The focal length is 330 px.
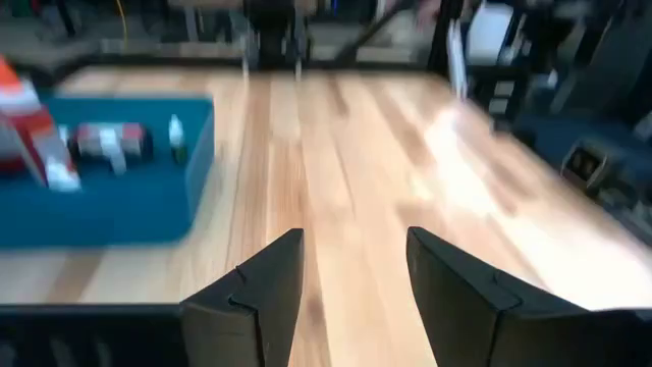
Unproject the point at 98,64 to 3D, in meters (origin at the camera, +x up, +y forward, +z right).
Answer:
(0.249, 0.668, -0.471)

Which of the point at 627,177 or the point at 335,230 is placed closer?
the point at 335,230

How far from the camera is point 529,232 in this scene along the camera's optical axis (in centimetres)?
33.0

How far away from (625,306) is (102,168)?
20.35 inches

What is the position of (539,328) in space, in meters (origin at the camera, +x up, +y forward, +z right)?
(-0.021, 0.048, 0.031)

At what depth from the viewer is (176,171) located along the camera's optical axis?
372 millimetres

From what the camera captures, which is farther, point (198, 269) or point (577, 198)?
point (577, 198)

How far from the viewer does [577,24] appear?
0.692 m

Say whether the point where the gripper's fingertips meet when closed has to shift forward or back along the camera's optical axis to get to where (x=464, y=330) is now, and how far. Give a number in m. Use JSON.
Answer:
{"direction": "back", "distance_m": 0.040}

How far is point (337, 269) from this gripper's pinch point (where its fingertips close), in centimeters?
17.6

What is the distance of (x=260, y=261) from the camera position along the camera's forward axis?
0.079 metres

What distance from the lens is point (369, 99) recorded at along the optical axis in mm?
602

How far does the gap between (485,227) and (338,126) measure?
0.257 meters

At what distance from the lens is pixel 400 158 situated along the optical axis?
434mm

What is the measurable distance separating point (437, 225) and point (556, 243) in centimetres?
11.6

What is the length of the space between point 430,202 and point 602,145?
0.699 feet

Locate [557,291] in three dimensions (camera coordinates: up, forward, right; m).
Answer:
(-0.087, 0.273, 0.191)

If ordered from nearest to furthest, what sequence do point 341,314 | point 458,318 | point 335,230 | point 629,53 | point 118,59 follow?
point 458,318 < point 341,314 < point 335,230 < point 118,59 < point 629,53

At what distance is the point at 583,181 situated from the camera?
1.256ft

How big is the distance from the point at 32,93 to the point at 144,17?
16.069 feet

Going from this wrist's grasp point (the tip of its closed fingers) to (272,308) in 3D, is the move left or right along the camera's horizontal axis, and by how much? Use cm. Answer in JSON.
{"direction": "left", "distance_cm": 2.2}

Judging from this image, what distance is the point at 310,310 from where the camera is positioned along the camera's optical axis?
0.803 ft

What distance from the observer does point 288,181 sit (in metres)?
0.374

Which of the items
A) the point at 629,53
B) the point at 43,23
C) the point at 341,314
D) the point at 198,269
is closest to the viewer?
the point at 341,314

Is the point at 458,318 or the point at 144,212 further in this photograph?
the point at 144,212

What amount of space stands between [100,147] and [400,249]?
34.0cm

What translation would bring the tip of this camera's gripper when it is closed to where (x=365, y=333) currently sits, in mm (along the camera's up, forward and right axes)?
(-85, 123, 16)
